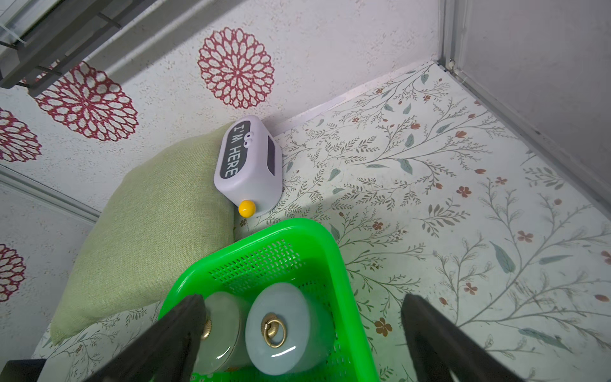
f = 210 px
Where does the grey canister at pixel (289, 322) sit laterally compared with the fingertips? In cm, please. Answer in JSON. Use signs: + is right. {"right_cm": -1.4}
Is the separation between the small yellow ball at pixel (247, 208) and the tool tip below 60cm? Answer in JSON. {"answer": true}
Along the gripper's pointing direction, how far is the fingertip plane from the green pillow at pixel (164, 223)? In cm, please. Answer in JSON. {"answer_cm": 24.8}
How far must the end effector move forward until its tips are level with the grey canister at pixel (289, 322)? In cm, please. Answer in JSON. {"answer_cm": 6.8}
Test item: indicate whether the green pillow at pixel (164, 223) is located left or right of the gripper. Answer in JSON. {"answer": "left"}
